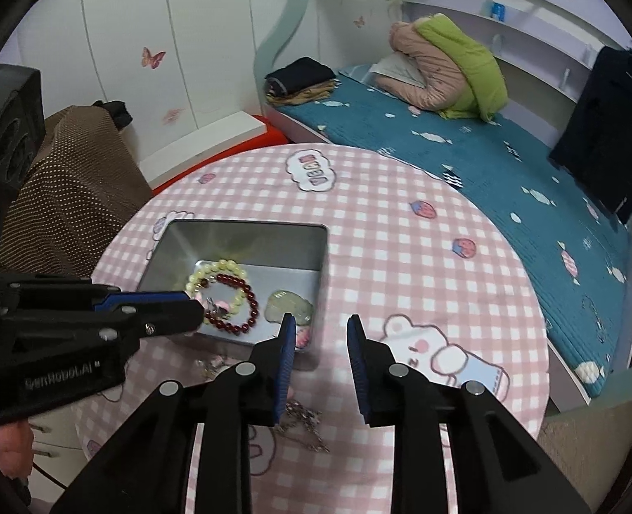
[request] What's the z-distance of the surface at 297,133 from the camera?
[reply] 106.7 cm
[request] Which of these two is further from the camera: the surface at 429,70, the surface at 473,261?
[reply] the surface at 429,70
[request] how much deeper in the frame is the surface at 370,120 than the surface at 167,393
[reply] 89.0 cm
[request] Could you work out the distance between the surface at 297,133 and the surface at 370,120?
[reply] 33.5 cm
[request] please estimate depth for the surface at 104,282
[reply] 24.8 cm
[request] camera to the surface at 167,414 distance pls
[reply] 5.3 cm
